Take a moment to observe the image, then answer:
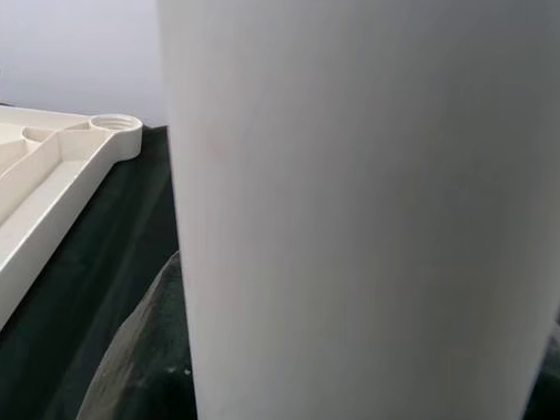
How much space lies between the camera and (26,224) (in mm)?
360

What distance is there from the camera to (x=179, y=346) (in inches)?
2.48

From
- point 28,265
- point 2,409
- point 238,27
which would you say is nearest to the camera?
point 238,27

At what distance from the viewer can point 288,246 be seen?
0.05 metres

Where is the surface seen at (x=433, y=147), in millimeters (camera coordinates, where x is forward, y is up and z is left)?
(45, 6, -15)

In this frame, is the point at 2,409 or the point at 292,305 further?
the point at 2,409

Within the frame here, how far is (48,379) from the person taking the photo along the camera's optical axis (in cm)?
23.6

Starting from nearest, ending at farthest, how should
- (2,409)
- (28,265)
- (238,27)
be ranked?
(238,27) → (2,409) → (28,265)

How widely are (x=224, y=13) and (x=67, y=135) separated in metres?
0.49

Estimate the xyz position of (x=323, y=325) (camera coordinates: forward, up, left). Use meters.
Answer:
(0.054, -0.014, -0.005)

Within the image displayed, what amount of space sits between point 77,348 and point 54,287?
0.237 ft

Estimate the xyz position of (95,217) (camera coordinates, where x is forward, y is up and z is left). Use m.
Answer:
(0.417, -0.007, 0.172)

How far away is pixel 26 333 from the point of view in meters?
0.27

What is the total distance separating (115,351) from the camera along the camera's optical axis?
65mm

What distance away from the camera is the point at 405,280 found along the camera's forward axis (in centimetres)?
5.1

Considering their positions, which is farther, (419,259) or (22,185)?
(22,185)

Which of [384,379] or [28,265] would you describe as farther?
[28,265]

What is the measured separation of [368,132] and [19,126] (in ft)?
1.72

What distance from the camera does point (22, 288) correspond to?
11.79 inches

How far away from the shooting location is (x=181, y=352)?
0.205 ft

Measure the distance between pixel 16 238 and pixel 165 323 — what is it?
0.32 m

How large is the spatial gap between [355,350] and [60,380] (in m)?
0.23

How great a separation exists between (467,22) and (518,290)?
0.03 meters
